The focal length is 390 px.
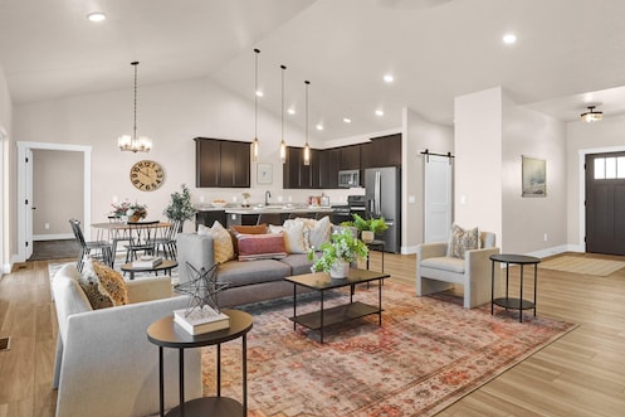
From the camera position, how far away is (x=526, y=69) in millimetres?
5286

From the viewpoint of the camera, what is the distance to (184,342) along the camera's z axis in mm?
1769

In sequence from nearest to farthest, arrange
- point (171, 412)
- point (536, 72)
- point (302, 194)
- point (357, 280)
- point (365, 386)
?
1. point (171, 412)
2. point (365, 386)
3. point (357, 280)
4. point (536, 72)
5. point (302, 194)

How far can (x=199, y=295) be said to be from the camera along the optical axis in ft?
7.00

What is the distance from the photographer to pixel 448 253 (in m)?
4.69

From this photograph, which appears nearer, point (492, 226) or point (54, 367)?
point (54, 367)

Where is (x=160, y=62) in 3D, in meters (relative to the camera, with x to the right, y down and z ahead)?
(-2.39, -2.32, 6.37)

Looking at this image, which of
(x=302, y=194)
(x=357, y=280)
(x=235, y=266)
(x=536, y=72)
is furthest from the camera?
(x=302, y=194)

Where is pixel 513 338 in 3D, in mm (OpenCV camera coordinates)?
(1714, 1099, 3240)

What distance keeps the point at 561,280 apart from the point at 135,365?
5497 millimetres

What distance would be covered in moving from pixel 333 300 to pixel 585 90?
4.79 m

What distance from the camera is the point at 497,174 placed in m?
5.96

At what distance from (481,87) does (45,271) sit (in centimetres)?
738

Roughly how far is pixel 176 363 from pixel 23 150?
22.1 feet

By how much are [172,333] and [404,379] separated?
1.53 m

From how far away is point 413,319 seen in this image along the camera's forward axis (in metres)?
3.77

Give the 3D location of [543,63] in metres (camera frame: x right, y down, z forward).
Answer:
(3.15, -1.97, 5.06)

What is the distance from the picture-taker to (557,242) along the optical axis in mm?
7589

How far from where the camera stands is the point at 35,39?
4221 mm

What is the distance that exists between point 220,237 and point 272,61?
13.6 feet

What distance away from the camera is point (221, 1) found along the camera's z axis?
415 cm

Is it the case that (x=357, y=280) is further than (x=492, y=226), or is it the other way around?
(x=492, y=226)

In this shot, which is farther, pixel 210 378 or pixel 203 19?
pixel 203 19
